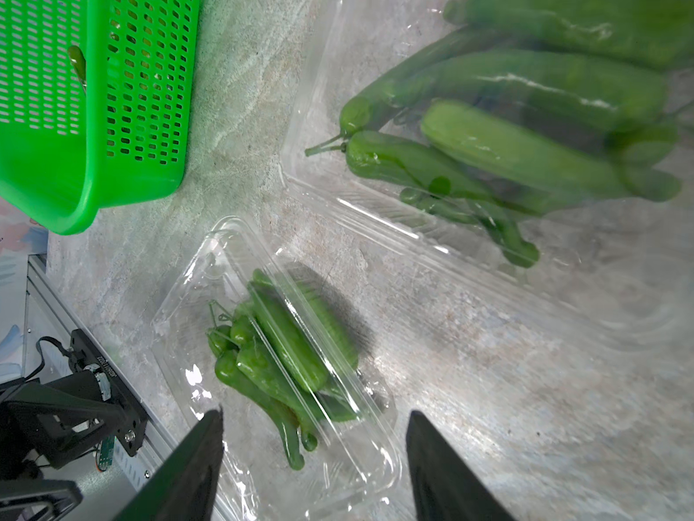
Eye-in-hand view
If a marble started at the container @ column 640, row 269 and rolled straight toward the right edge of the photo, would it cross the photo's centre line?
no
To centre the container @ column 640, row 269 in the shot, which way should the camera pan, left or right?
right
